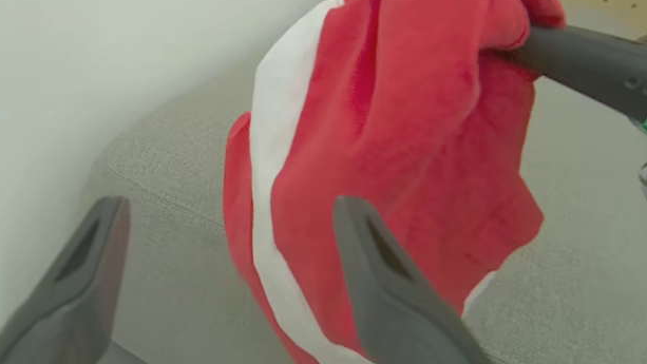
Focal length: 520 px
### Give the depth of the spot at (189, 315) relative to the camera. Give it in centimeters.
Roughly 49 cm.

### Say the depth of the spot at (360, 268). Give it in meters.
Roughly 0.09 m.

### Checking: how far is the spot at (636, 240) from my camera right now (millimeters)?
Roughly 511 mm.

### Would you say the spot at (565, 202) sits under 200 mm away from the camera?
No.

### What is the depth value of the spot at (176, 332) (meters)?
Roughly 0.50 m.

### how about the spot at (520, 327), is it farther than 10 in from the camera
Yes.

